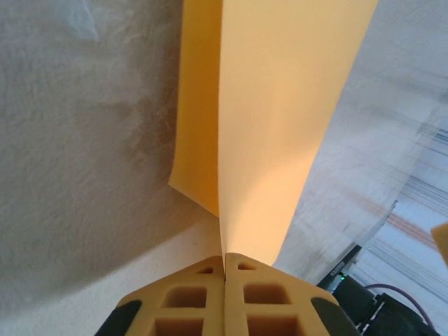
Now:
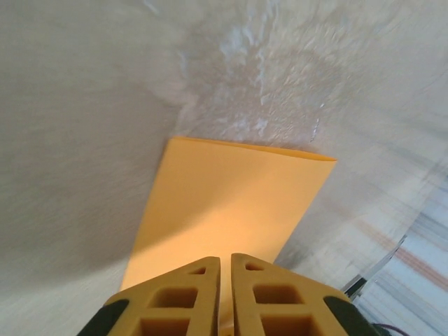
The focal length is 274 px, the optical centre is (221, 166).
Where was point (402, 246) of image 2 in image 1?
[393, 211]
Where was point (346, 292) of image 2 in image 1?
[342, 261]
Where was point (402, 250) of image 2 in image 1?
[393, 215]
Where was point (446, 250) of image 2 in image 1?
[436, 211]
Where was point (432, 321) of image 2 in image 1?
[424, 282]
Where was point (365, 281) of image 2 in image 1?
[359, 247]
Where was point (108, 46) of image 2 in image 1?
out of view
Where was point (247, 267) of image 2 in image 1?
on the gripper
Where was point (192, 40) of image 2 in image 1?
out of view
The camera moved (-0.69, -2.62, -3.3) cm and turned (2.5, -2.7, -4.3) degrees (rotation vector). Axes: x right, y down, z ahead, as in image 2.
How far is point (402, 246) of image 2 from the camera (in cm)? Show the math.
In image 1: (393, 211)
Lens distortion: small
Without the rotation = (393, 211) rotated by (-2.5, 2.7, 4.3) degrees = (409, 239)
Parallax in x = 409 - 402 = 7 px, too small to triangulate
Depth by eye ≈ 66.7 cm
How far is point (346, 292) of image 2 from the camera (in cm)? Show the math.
In image 1: (342, 261)
Lens distortion: small
Without the rotation = (342, 261) rotated by (-2.5, 2.7, 4.3) degrees = (352, 287)
Parallax in x = 352 - 346 = 6 px, too small to triangulate
Depth by eye ≈ 49.7 cm
